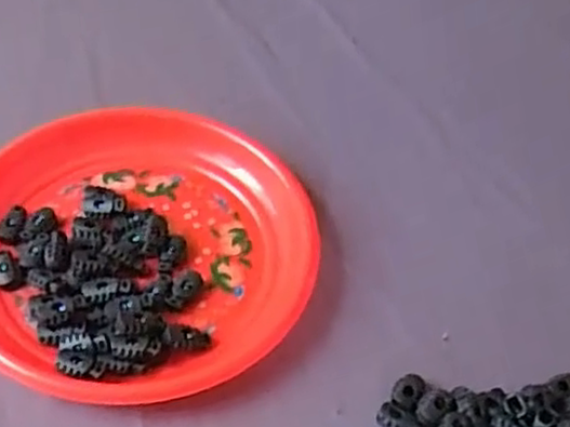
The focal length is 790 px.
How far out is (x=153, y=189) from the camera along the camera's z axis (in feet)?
1.789

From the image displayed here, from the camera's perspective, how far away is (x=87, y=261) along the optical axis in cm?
47.7

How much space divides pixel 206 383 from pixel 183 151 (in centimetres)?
18.8

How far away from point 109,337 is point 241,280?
0.095 metres

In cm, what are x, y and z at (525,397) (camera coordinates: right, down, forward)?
(12.9, 9.9, 42.9)

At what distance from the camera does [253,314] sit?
47.3 centimetres

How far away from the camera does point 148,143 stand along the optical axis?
556mm

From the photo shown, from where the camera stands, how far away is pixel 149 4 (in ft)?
2.351

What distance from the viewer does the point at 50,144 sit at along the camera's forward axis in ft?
1.782

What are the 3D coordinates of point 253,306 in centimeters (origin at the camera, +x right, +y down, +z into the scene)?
(-1.9, 5.7, 47.9)

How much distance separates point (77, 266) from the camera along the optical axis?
475 mm

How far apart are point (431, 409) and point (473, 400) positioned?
0.025 metres

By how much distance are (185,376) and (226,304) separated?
0.070 meters

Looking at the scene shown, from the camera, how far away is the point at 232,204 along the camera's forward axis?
1.764 ft

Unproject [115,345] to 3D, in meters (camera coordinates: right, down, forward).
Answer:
(-0.097, 0.075, 0.440)

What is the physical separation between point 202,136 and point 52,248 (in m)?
0.132

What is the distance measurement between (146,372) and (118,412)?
3.0 cm

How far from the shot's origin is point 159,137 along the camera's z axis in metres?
0.556
